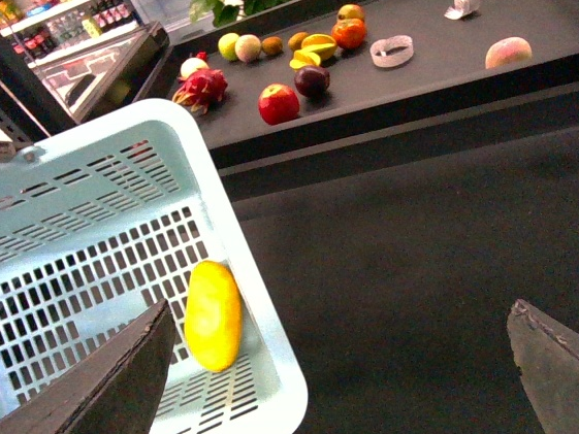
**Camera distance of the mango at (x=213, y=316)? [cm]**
43.6

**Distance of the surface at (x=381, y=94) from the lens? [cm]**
89.5

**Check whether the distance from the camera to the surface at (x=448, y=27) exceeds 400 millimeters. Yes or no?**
yes

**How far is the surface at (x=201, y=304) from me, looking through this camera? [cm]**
44.1

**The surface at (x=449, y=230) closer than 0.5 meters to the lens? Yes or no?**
no

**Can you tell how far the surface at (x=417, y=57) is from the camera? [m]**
0.946

